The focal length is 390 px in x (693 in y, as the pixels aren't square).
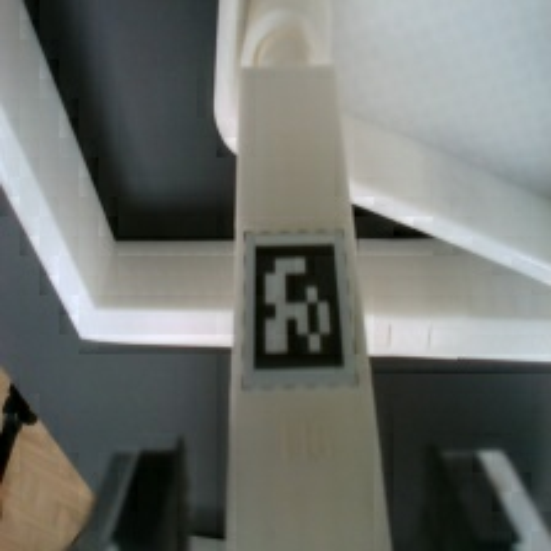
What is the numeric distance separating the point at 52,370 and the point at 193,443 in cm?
12.9

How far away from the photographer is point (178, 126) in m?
0.205

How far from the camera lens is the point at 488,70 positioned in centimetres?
16.6

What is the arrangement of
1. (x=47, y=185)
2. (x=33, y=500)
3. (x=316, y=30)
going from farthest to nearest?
(x=33, y=500), (x=47, y=185), (x=316, y=30)

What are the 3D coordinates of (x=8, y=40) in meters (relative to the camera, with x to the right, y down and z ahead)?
(-0.122, -0.058, 0.174)

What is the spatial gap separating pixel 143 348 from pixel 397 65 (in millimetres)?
228

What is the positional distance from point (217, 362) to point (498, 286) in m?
0.196

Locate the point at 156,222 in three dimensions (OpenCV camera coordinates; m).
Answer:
(-0.076, -0.017, 0.241)

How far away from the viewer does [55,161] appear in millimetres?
204

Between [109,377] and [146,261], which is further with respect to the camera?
[109,377]

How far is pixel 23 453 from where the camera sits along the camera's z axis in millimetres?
2561

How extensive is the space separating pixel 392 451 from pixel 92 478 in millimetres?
339

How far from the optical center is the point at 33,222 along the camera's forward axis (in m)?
0.204

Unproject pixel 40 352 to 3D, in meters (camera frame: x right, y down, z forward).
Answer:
(-0.204, 0.039, 0.333)

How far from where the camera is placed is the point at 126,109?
0.669ft

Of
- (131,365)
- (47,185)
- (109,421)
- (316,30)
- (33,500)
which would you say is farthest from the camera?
(33,500)

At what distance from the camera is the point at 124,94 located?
0.200m

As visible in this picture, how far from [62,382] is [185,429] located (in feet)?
0.366

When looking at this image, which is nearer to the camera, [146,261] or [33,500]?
[146,261]

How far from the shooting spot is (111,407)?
362 mm

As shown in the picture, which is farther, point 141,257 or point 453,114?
point 141,257

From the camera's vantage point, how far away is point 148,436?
382 mm

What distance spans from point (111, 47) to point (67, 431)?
0.294 metres
